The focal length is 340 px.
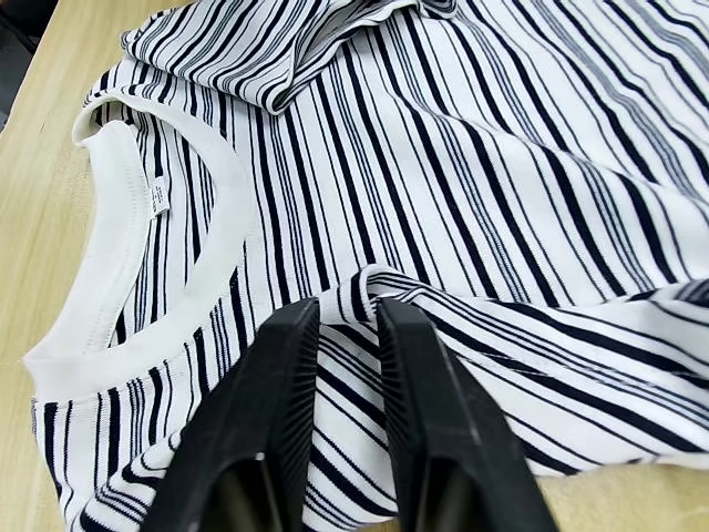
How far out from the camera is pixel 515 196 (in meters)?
0.123

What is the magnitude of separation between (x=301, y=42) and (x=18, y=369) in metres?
0.213

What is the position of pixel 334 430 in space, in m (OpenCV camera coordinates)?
(-0.005, 0.042, 0.097)

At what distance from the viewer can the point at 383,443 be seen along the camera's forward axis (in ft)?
0.307

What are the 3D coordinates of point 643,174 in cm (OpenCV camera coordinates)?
(10.2, -3.8, 11.7)

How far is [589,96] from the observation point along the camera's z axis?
138mm

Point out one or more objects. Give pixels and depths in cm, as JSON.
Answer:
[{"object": "collar", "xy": [121, 211], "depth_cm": 16.6}]

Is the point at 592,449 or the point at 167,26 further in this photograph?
the point at 167,26

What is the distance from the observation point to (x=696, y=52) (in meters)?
0.134

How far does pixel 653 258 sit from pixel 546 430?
0.209 ft

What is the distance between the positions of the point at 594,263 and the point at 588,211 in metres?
0.019

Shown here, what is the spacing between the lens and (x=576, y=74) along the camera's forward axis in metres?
0.143

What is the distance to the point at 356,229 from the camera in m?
0.135

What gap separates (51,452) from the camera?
0.415 feet

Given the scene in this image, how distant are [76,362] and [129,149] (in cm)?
11.7

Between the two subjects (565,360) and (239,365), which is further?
(565,360)

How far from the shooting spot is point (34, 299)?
17.0 centimetres

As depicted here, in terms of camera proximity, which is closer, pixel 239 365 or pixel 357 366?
pixel 239 365
